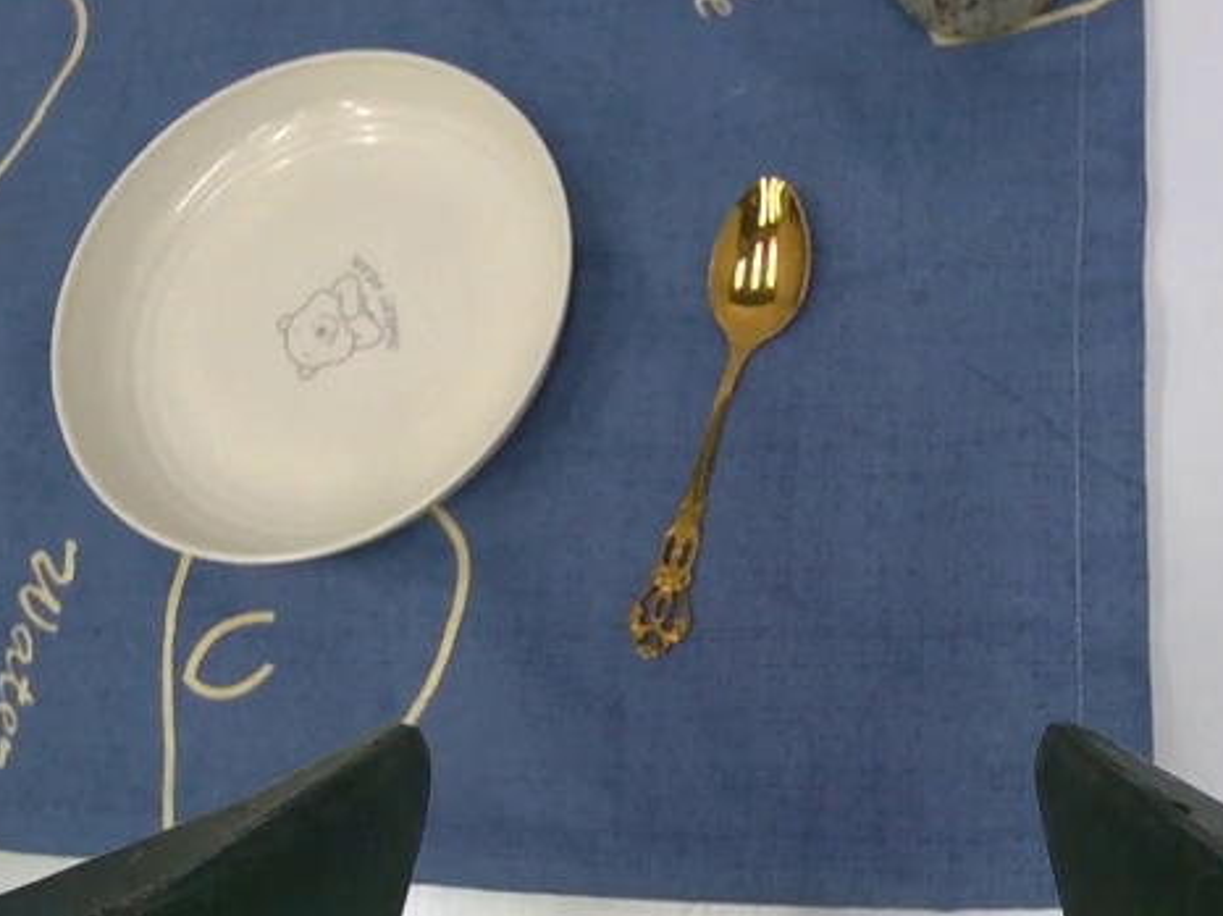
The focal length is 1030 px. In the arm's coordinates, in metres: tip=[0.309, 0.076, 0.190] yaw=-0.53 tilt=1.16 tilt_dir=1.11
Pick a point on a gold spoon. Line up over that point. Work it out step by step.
Gold spoon: pixel (759, 266)
Going straight down, the gripper lands at: (832, 831)
Offset right in the image ≈ -0.017 m
Offset up in the image ≈ 0.182 m
Image right, in the arm's axes = (cos(yaw), sin(yaw)) = (cos(-0.53), sin(-0.53)) = (0.863, -0.506)
Image up, in the arm's axes = (-sin(yaw), cos(yaw)) = (0.506, 0.863)
Move = offset right × image right + offset up × image up = -0.017 × (0.863, -0.506) + 0.182 × (0.506, 0.863) = (0.077, 0.166) m
New position = tip + move = (0.309, 0.076) + (0.077, 0.166) = (0.386, 0.242) m
Length of the move = √(0.077² + 0.166²) = 0.183 m
Lined up already (within 0.02 m)? 0.183 ≥ 0.02, so no
